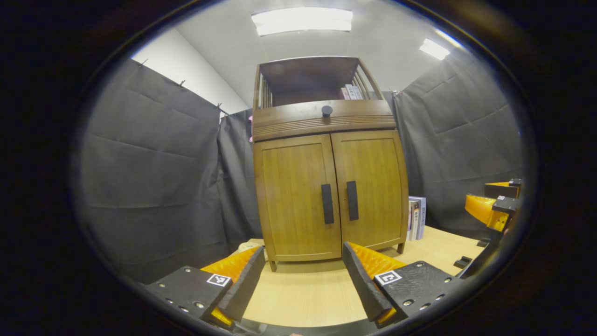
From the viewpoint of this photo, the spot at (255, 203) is 134.7 cm away.
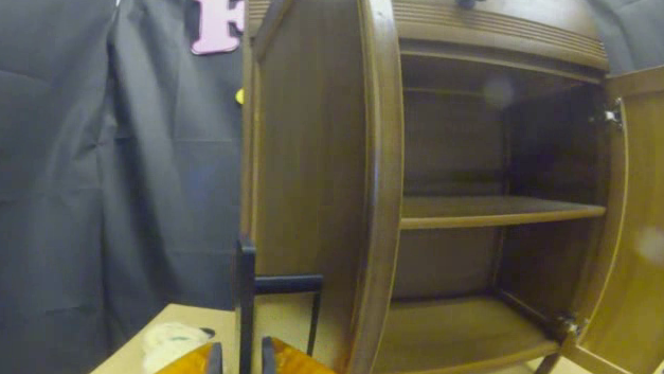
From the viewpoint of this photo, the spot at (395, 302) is 82.1 cm away.
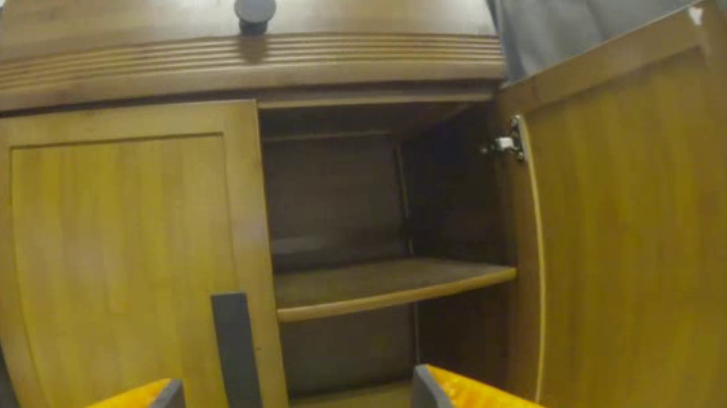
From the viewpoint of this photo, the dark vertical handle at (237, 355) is 36.8 cm away.
